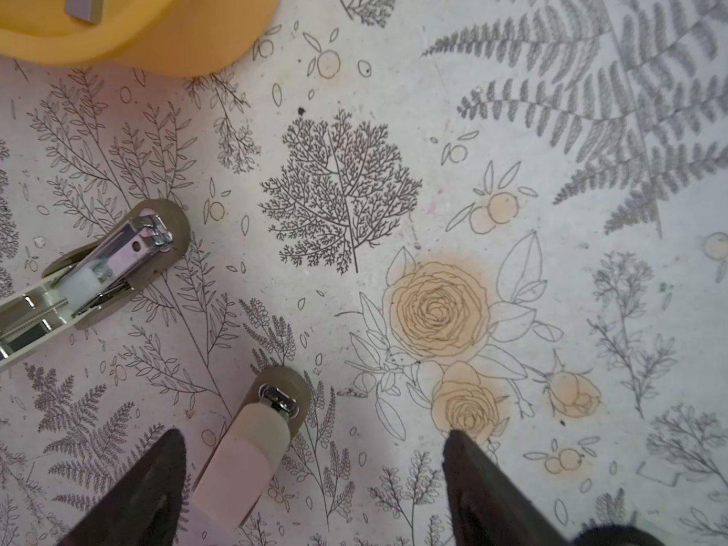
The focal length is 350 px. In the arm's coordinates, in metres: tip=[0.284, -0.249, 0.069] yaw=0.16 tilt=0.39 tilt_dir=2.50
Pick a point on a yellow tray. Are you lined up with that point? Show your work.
Yellow tray: pixel (179, 26)
Spot straight below the gripper: (352, 345)
Error right in the image ≈ -0.035 m
Error up in the image ≈ 0.102 m
Image right, in the arm's axes = (cos(yaw), sin(yaw)) = (cos(0.16), sin(0.16)) = (0.987, 0.159)
Image up, in the arm's axes = (-sin(yaw), cos(yaw)) = (-0.159, 0.987)
Move = error right · image right + error up · image up = -0.035 · (0.987, 0.159) + 0.102 · (-0.159, 0.987) = (-0.051, 0.095) m
Goal = tip + move = (0.284, -0.249) + (-0.051, 0.095) = (0.233, -0.154) m
Length of the move = √((-0.051)² + 0.095²) = 0.108 m
Lined up (within 0.02 m)? 0.108 ≥ 0.02, so no
